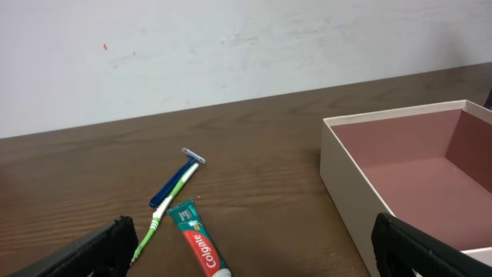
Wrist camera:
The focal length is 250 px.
If you had to point to where the green toothbrush seen at (157, 214) is, would you point left or right of centre?
1) left
2) right
=> 1
If the gripper shifted slightly right, as seen from its camera, would its distance to the toothpaste tube seen at (183, 214) become smaller or larger?
1) larger
2) smaller
=> 1
